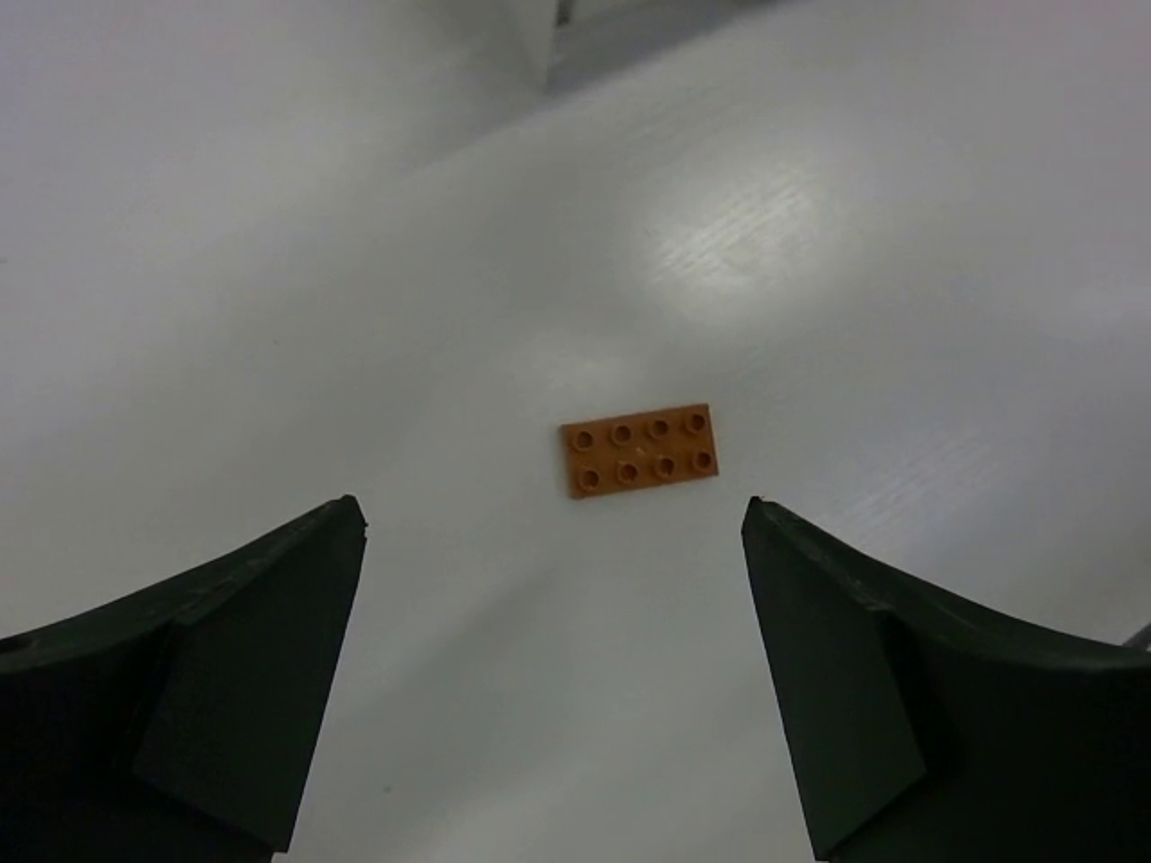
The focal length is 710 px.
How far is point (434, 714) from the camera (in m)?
0.288
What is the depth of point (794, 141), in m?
0.316
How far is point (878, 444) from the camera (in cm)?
31.8
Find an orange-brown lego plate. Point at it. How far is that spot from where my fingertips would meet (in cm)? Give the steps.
Where the fingertips would meet: pixel (550, 520), depth ≈ 14.9 cm
Orange-brown lego plate: pixel (657, 448), depth ≈ 29.7 cm
Forward = object depth - fingertip depth = 29.7 - 14.9 = 14.8 cm
Right of the fingertips ≈ 3.8 cm
Down from the fingertips ≈ -1.2 cm
Distance = sqrt(forward^2 + right^2 + down^2) = sqrt(14.8^2 + 3.8^2 + (-1.2)^2) = 15.3 cm
